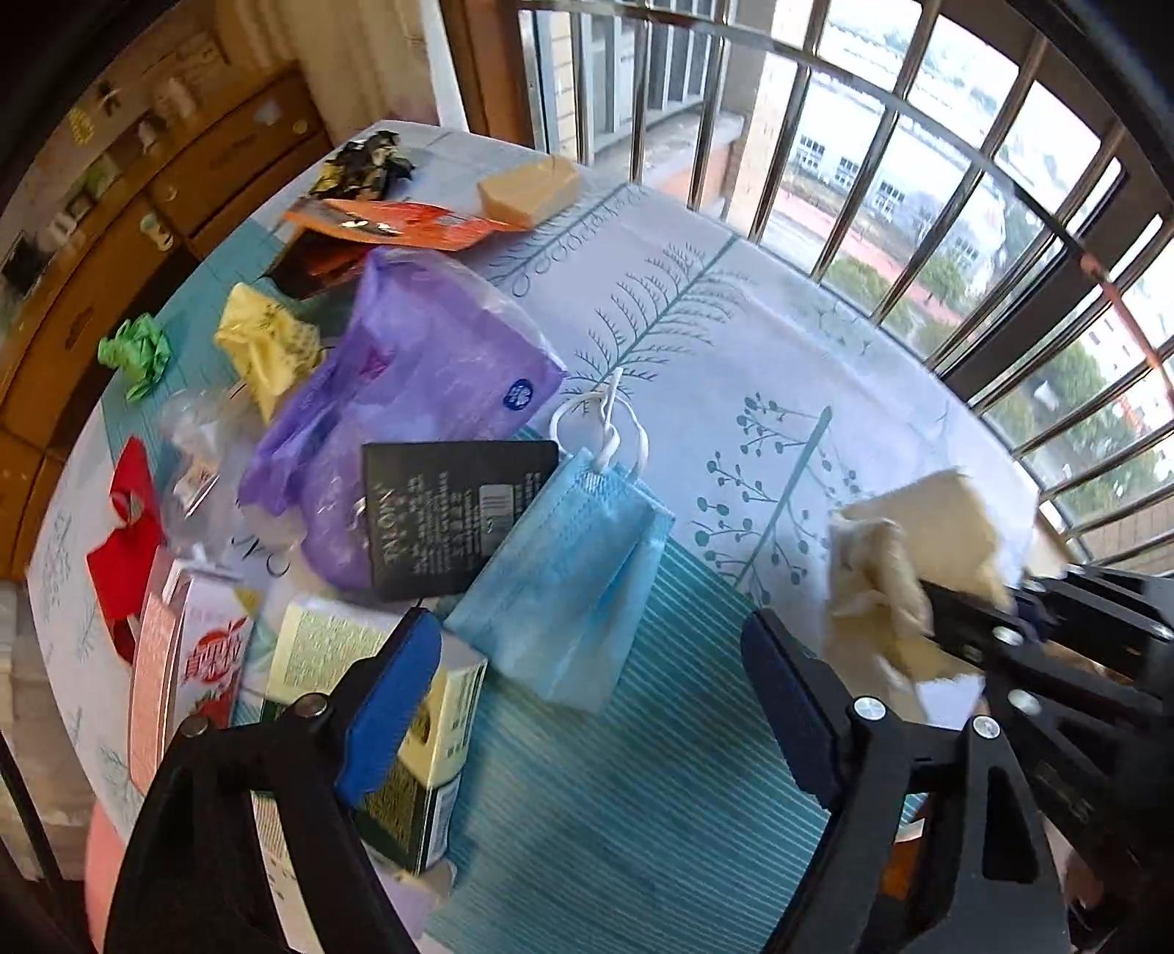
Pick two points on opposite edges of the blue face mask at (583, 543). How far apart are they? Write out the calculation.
True span: about 5.0 cm
Edges: (524, 512), (653, 580)
Span in pixels = sqrt((653 - 524)^2 + (580 - 512)^2) = 146 px
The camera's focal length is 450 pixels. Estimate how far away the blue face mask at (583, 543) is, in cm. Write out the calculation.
Depth = focal length * true span / span in pixels = 450 * 5.0 / 146 = 15.4 cm
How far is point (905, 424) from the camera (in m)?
0.201
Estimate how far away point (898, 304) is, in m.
0.517
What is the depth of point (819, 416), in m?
0.203
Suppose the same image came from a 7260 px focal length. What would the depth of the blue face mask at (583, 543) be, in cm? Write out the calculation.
Depth = focal length * true span / span in pixels = 7260 * 5.0 / 146 = 248.6 cm
